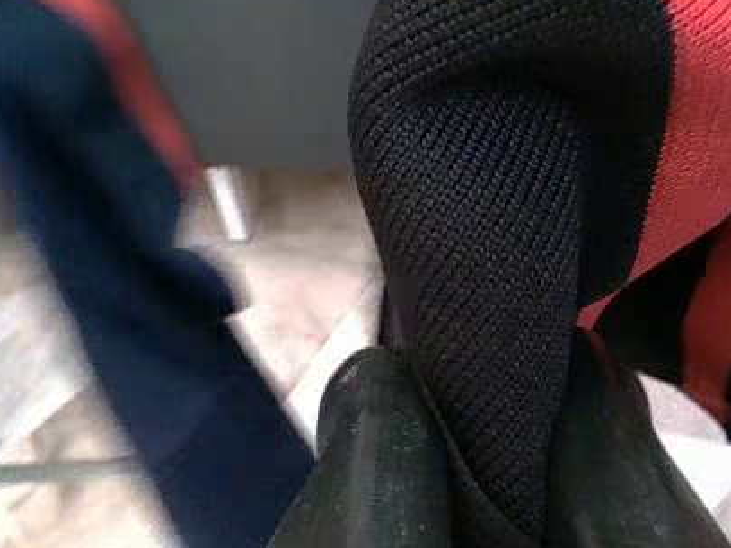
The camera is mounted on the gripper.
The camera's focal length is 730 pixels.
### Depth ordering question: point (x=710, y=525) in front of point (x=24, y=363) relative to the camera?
yes

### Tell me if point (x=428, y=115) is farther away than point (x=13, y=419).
no

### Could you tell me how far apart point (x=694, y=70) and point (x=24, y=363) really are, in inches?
around 48.4 inches

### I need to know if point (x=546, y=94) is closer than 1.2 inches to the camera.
no

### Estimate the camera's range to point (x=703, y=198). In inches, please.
around 2.9 inches

